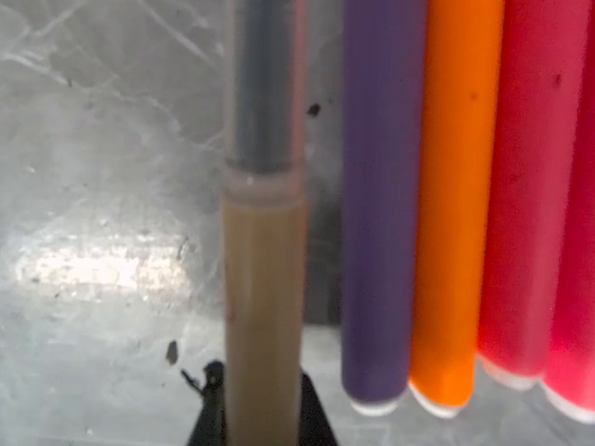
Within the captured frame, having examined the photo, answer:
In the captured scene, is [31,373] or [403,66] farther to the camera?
[31,373]

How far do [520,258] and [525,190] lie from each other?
14 mm

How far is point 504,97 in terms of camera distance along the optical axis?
0.276 ft

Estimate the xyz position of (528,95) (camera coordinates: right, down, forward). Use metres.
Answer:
(0.041, -0.022, 0.082)

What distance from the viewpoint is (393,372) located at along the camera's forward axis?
10.5cm

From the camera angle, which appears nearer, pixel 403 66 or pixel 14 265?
pixel 403 66

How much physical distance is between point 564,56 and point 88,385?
131 mm

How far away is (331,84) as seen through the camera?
94 mm

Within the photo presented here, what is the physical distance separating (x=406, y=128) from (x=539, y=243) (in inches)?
1.35

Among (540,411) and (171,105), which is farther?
(540,411)

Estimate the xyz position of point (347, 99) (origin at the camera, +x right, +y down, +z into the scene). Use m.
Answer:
(0.010, -0.023, 0.085)

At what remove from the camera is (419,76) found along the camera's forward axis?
0.081 meters

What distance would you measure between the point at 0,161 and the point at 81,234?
0.024m

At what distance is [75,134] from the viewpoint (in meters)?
0.095

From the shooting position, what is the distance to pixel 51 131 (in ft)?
0.310

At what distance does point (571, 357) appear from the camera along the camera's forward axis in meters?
0.105

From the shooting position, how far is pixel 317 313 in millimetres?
117
